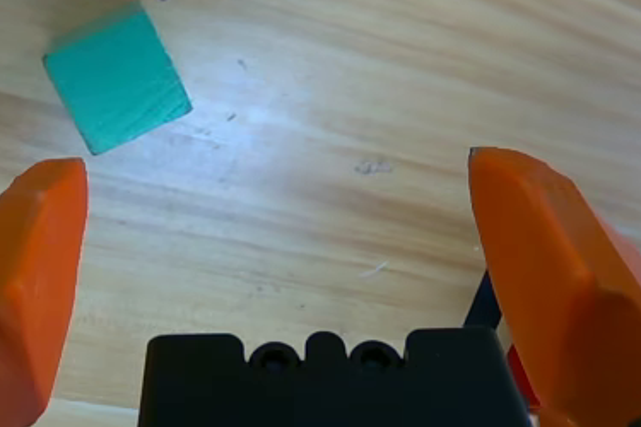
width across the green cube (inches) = 1.6
